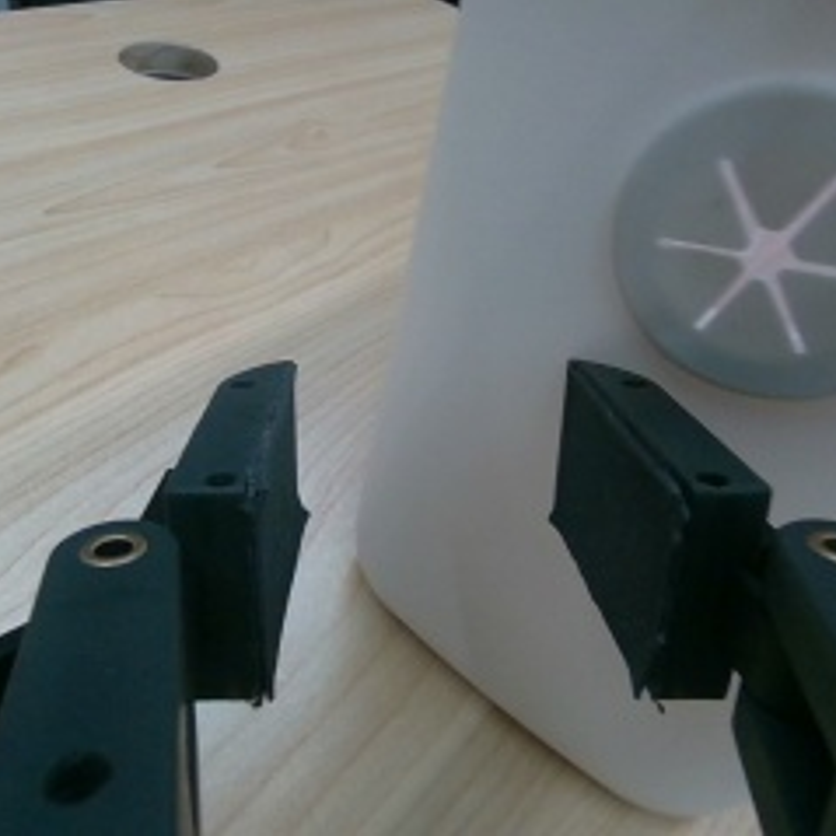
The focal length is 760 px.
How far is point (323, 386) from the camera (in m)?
0.232
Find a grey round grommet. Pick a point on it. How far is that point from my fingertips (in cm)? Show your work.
Where the fingertips would meet: pixel (438, 430), depth ≈ 11.2 cm
Grey round grommet: pixel (788, 250), depth ≈ 11.2 cm
Forward = object depth - fingertip depth = 11.2 - 11.2 = 0.0 cm
Right of the fingertips ≈ 5.2 cm
Down from the fingertips ≈ -2.7 cm
Total distance = √(forward² + right² + down²) = √(0.0² + 5.2² + (-2.7)²) = 5.9 cm
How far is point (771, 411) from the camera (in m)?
0.109
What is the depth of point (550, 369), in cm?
12.0
